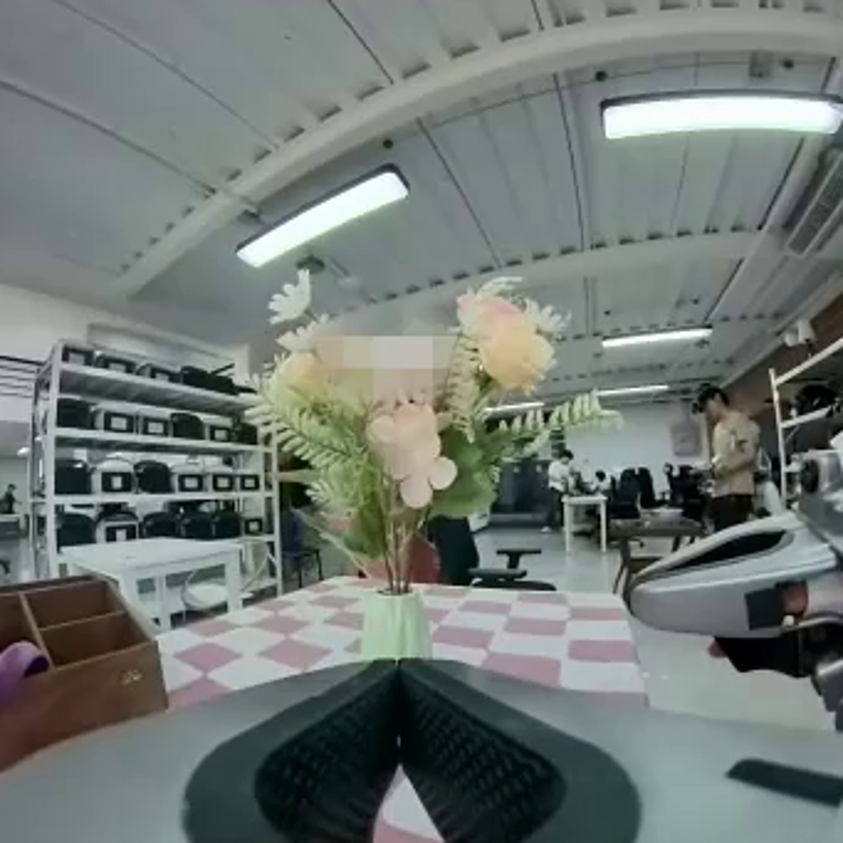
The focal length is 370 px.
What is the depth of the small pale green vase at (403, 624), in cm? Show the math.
Physical size ~ 4.7 cm
Edges: (364, 624), (428, 624)
Size in the image = 428 - 364 = 64 px
Depth = focal length * physical size / size in the image = 370 * 4.7 / 64 = 27.2 cm
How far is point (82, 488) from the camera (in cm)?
199.4
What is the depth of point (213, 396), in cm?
294.3
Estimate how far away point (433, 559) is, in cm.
210.0
